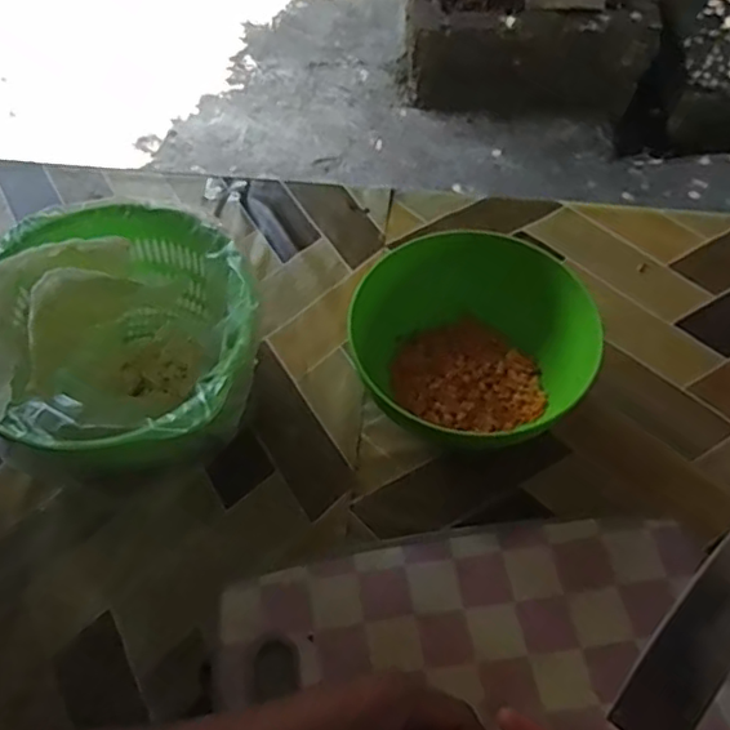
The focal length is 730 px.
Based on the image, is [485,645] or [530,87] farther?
[530,87]

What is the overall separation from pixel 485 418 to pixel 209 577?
24.9 centimetres

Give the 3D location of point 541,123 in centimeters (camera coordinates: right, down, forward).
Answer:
(52.7, -73.1, 224.3)

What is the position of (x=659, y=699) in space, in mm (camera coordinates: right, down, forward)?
(143, 164, 375)

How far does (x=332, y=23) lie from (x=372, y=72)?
283 mm

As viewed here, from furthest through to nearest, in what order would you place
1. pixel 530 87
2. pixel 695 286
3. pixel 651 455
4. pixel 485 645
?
pixel 530 87, pixel 695 286, pixel 651 455, pixel 485 645

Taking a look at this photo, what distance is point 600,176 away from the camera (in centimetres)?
211.4

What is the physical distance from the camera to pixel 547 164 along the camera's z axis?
7.095 feet

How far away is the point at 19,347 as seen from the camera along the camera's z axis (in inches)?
20.38

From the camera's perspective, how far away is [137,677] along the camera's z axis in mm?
501

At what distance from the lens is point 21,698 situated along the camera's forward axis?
493 millimetres

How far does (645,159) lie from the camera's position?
2.204m

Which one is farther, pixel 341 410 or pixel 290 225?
pixel 290 225

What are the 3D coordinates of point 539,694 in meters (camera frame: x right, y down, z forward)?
(0.114, 0.218, 0.499)

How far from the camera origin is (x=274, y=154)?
217.9cm

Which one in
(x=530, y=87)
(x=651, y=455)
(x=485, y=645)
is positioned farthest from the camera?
(x=530, y=87)

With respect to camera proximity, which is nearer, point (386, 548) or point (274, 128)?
point (386, 548)

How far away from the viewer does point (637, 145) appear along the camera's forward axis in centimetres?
230.3

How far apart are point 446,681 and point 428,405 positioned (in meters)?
0.209

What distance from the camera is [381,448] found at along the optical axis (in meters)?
0.603

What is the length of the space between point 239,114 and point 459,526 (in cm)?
199.6

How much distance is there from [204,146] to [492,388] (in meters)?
1.819

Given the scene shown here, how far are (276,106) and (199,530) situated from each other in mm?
1996
